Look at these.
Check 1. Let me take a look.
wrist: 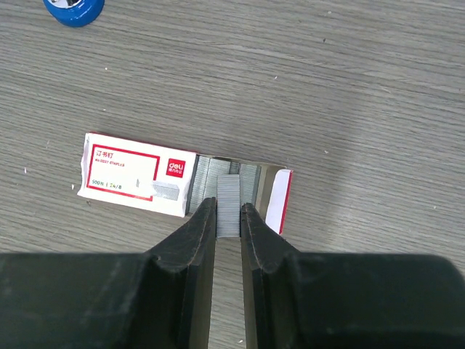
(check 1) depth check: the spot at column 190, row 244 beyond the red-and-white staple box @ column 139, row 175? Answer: no
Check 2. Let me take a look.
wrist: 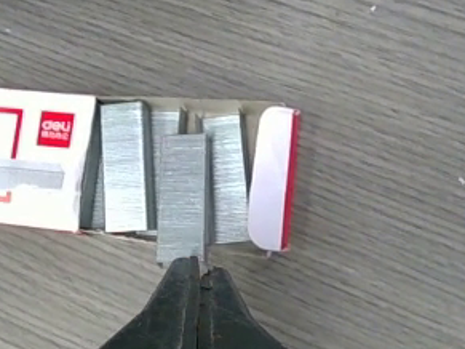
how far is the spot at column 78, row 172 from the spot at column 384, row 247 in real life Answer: approx. 85 mm
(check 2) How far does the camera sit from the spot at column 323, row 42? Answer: approx. 178 mm
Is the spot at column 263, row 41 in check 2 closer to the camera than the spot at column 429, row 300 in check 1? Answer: no
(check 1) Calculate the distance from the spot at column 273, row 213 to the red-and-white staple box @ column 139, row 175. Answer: approx. 80 mm
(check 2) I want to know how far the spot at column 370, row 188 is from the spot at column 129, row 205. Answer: approx. 65 mm
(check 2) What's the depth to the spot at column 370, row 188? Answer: approx. 171 mm
